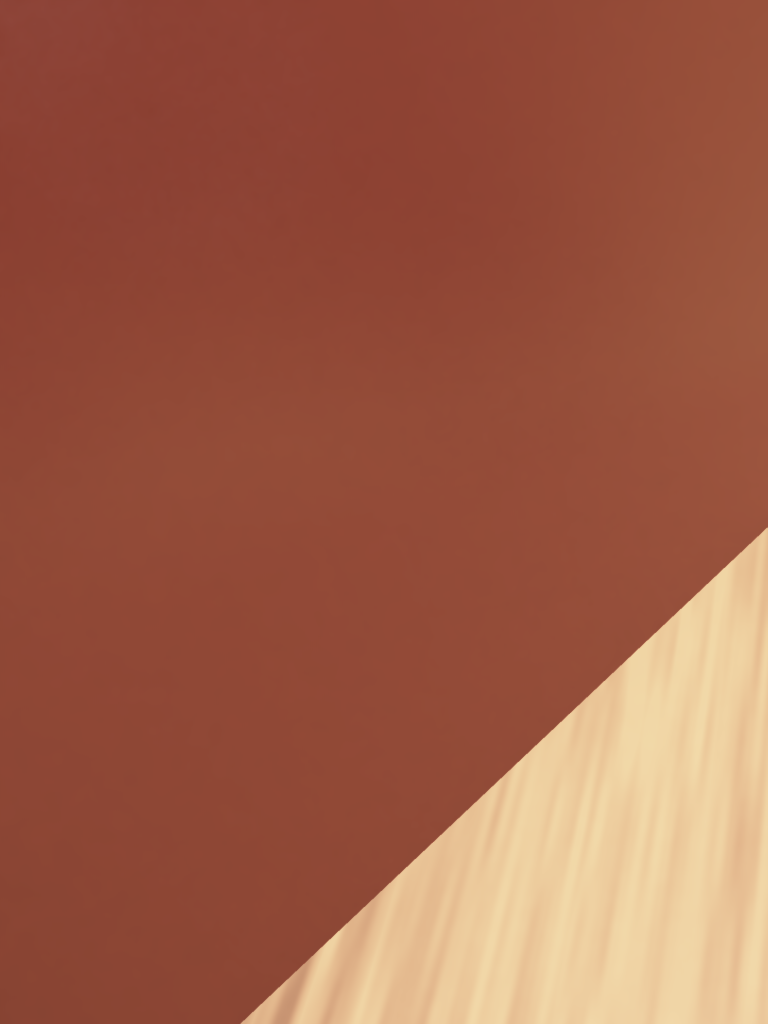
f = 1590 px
> nearer the camera? the point at [229, 569] or the point at [648, 534]
point at [229, 569]
> Depth reading at the point at [103, 632]? [meters] Round it. Just the number.
0.23
> Find the depth of the point at [671, 54]. [meters] Round it. Just the number.
0.29
> The point at [488, 546] vs the point at [45, 730], which is nearer the lens?
point at [45, 730]
> how far away is the point at [733, 302] from the camera in this shot
[meters] Round it. Just the number.
0.34
> Distance of the point at [671, 54] relative to the point at [733, 302]? [meters] Round it. Just the number.
0.07
